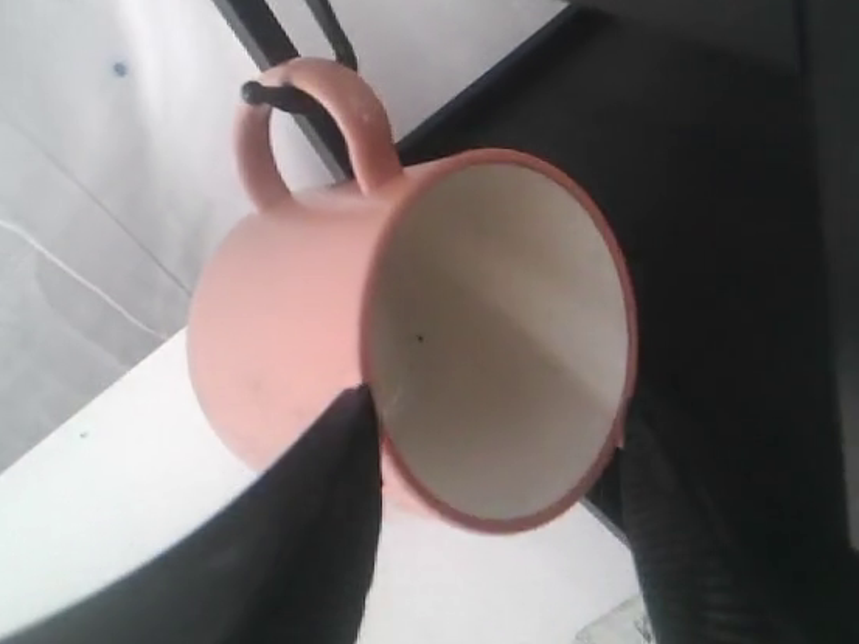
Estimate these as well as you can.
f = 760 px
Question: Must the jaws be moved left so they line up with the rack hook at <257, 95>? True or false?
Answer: true

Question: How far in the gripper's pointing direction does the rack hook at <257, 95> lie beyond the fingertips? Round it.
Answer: 7 cm

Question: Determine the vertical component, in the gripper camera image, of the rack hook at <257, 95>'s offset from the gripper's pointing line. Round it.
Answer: up: 4 cm

